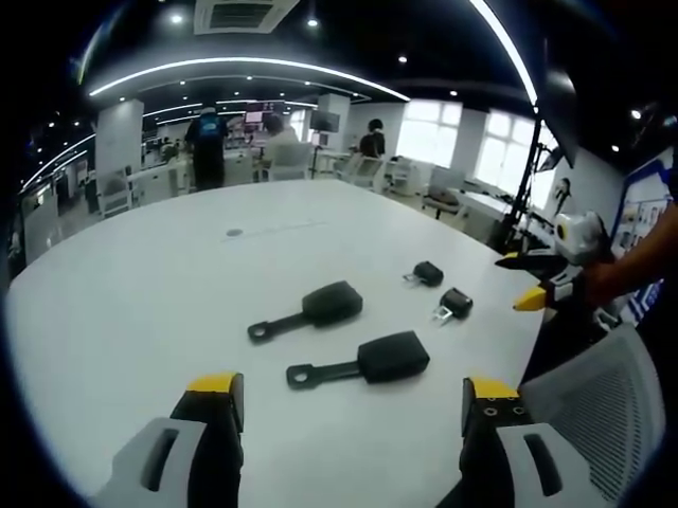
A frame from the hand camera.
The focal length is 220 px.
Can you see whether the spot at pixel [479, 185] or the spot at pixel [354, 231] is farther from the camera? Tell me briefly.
the spot at pixel [479, 185]

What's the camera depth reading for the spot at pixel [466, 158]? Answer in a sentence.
Its depth is about 4.06 meters.

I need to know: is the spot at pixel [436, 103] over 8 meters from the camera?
No

